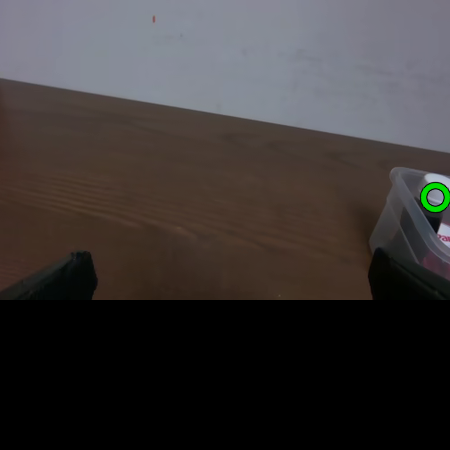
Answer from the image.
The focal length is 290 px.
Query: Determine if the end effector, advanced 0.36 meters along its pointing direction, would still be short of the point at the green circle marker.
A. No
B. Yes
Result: A.
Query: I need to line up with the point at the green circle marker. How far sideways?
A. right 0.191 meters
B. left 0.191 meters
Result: A.
